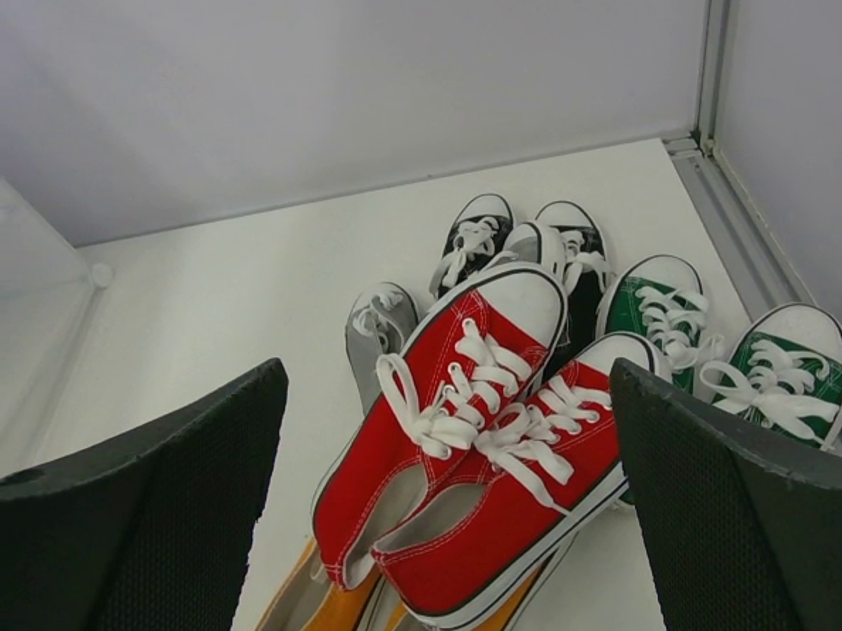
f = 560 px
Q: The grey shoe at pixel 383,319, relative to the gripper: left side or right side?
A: left
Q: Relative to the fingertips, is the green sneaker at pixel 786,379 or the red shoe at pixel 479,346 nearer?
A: red shoe
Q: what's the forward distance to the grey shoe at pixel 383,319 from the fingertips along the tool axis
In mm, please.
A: 229
